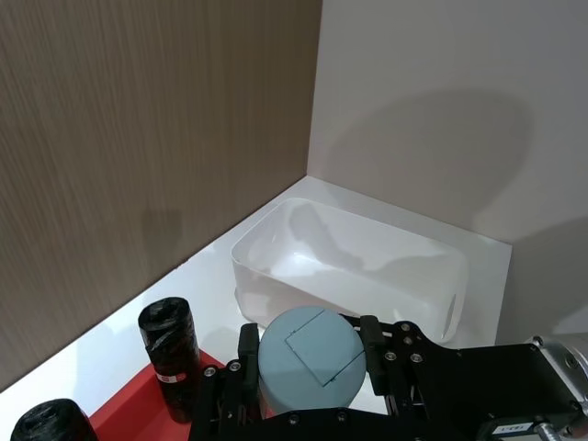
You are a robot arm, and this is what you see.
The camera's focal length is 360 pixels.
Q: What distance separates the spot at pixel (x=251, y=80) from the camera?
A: Looks like 24.8 inches.
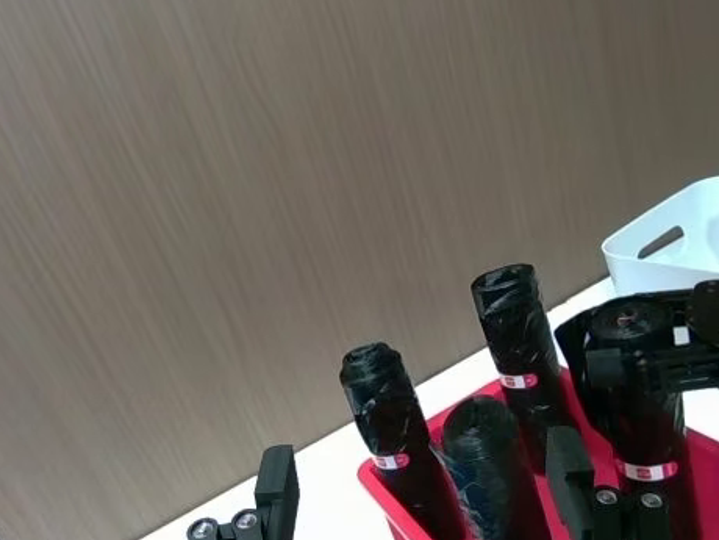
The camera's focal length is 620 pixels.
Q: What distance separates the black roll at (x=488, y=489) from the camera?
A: Looks like 11.3 inches.
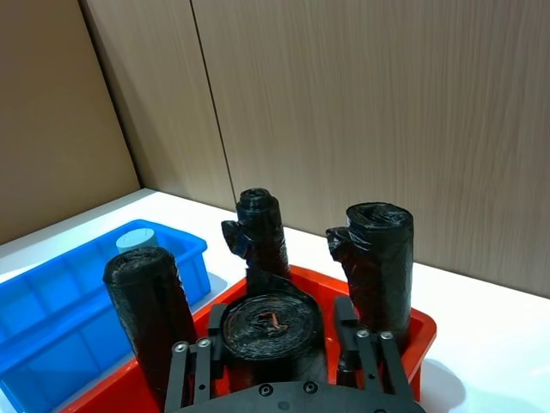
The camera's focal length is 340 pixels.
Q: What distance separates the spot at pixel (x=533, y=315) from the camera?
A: Looks like 13.3 inches.
